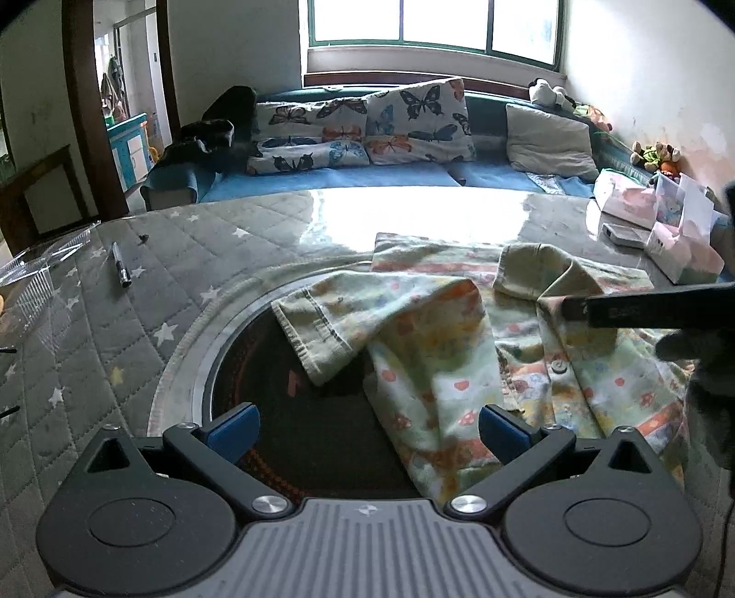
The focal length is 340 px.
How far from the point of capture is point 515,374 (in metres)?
0.233

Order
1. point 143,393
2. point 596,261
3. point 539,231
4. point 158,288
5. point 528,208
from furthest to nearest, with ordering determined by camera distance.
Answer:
1. point 528,208
2. point 539,231
3. point 596,261
4. point 158,288
5. point 143,393

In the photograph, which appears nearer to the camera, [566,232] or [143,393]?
[143,393]

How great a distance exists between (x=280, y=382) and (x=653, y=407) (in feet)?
0.890

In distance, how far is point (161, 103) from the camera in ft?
9.069

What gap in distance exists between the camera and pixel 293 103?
147.4cm

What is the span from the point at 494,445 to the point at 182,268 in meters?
0.353

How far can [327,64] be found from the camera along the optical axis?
6.269 feet

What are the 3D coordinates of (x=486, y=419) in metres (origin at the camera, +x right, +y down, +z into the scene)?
(0.046, 0.038, 0.126)

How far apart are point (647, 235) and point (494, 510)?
0.554 m

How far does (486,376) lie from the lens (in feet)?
0.612

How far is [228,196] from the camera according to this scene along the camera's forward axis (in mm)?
1268

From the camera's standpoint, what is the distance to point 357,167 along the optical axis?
149.1 cm

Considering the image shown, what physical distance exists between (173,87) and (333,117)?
3.423 feet

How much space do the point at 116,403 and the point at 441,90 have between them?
1.896 metres

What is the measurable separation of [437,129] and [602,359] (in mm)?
1706

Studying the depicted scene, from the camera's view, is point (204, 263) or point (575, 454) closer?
point (575, 454)

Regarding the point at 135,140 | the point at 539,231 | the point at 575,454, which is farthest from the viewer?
the point at 135,140

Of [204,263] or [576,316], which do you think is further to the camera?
[204,263]

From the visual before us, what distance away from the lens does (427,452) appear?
183 millimetres

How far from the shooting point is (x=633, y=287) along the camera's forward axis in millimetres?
308

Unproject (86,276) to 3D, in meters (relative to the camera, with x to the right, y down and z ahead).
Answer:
(-0.376, -0.063, 0.334)

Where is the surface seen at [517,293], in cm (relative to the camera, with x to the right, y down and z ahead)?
(13.2, -2.7, 28.6)
